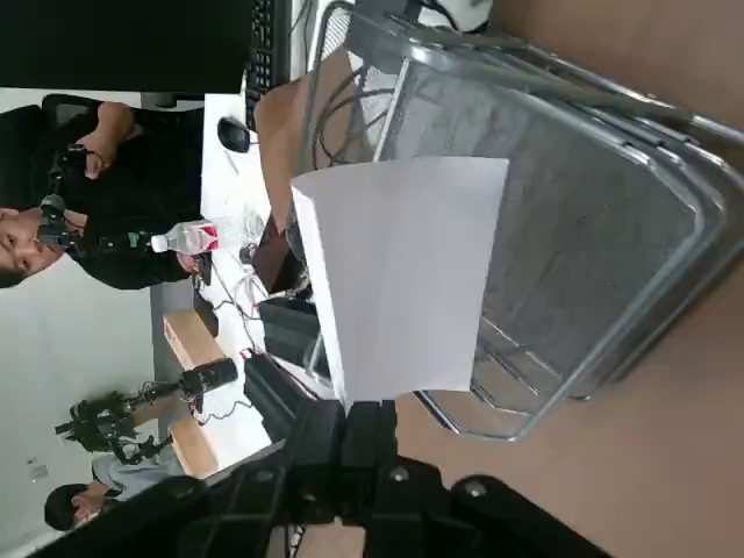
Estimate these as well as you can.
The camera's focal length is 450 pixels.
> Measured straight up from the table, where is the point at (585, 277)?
16 cm.
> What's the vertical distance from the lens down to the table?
46 cm.
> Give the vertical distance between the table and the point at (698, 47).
0 cm.
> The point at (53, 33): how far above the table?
36 cm.
